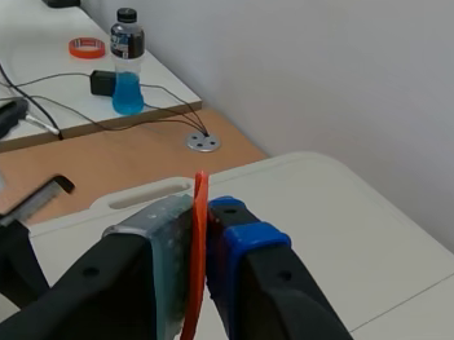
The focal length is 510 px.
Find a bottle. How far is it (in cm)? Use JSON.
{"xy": [128, 34], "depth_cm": 100.7}
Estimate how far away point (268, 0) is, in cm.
92.3
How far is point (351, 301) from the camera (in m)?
0.530
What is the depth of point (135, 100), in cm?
112.0
